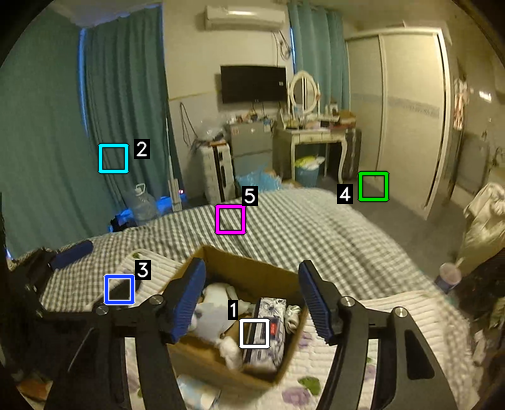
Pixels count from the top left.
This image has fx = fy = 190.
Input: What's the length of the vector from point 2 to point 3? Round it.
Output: 219 cm
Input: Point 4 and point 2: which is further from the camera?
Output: Point 4
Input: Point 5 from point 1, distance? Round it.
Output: 39 cm
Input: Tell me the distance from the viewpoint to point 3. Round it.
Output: 11 cm
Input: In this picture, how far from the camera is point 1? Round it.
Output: 24 cm
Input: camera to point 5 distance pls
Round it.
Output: 59 cm
